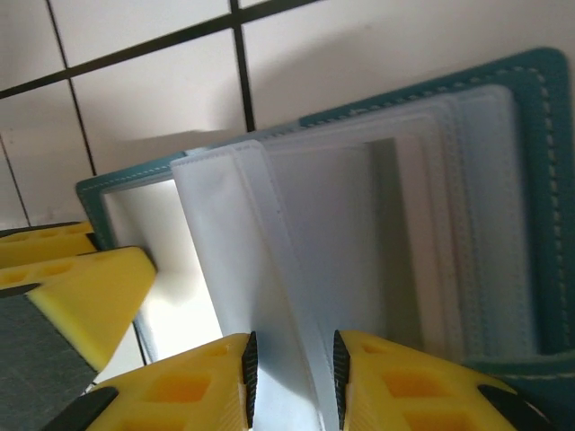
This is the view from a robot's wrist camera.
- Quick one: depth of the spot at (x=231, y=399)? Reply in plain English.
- 6.3 centimeters.
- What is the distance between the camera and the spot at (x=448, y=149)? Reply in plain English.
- Looks like 7.4 centimeters.
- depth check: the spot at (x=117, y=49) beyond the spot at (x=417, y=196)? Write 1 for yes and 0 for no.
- 1
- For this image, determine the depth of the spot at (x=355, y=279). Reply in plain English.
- The depth is 9.3 centimeters.
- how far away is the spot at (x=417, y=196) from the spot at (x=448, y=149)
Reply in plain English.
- Approximately 1.2 centimeters.
